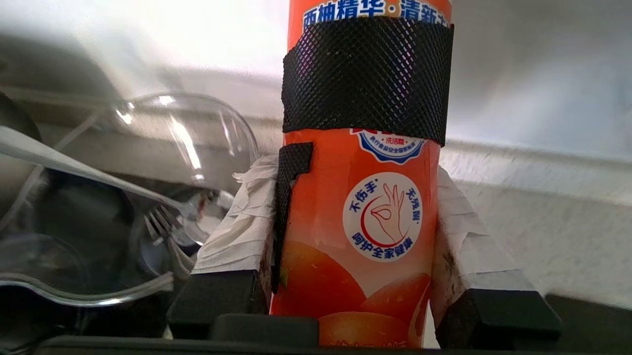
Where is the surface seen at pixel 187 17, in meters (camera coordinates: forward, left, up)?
(0.252, 0.102, 0.130)

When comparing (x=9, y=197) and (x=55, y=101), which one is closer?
(x=9, y=197)

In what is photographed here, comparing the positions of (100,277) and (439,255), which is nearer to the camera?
(439,255)

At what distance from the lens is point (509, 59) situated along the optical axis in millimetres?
217

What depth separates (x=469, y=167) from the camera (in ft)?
0.956

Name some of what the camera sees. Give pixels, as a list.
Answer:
- glass jug (123, 197)

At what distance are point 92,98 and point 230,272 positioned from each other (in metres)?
0.386

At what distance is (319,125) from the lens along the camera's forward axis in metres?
0.098

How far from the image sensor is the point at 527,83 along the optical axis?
0.226 meters

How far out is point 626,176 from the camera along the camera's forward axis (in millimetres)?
256

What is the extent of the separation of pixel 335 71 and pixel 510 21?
0.557ft

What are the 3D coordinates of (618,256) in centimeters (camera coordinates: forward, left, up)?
(25.4, -24.3, -6.0)

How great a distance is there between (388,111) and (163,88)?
0.981 ft

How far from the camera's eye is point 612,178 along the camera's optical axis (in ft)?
0.853

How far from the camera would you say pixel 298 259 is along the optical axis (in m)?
0.101

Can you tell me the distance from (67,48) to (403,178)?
368 mm

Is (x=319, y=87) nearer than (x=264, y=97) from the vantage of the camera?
Yes

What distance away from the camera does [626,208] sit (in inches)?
10.76
